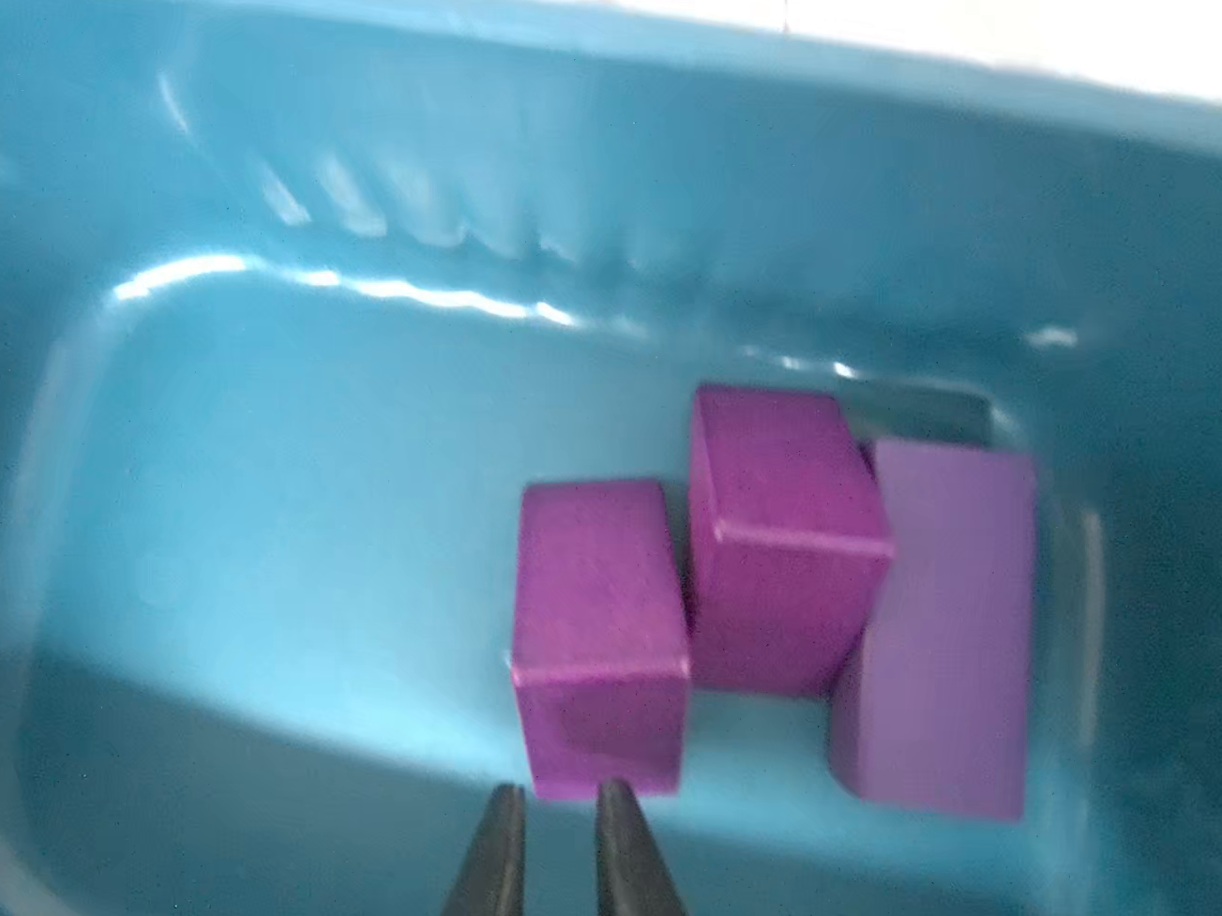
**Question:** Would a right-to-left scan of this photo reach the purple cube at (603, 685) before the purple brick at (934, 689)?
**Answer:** no

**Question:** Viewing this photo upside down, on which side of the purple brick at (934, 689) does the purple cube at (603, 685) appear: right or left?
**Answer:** right

